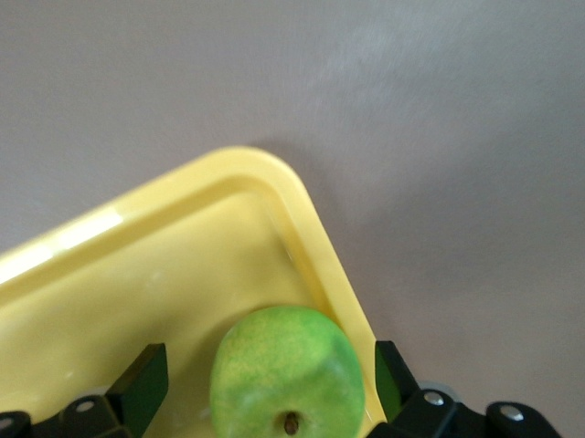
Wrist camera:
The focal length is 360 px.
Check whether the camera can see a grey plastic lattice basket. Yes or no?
No
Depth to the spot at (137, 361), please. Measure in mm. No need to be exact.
131 mm
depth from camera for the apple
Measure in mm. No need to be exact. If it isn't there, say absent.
158 mm
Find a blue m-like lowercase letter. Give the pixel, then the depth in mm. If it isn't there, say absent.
absent
